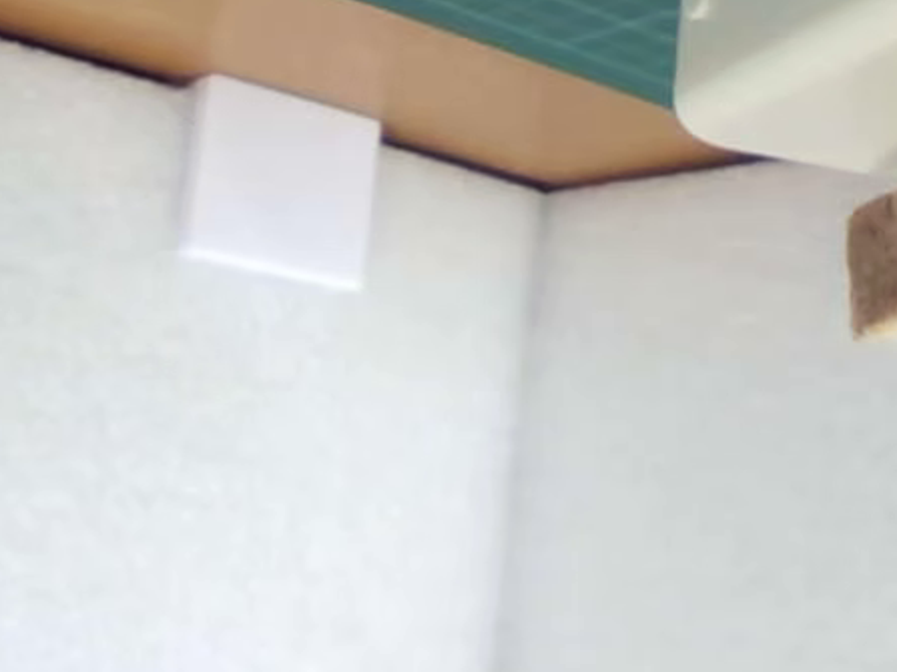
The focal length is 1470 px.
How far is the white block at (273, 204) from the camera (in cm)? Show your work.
Real span: about 6.2 cm
Endpoints: (262, 271), (293, 97)
Span in pixels = sqrt((293 - 262)^2 + (271 - 97)^2) = 177 px
Distance from the camera = focal length * real span / span in pixels = 1470 * 6.2 / 177 = 51.5 cm
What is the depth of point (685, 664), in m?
0.49
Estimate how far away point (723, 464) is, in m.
0.50
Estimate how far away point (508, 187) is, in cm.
58.3
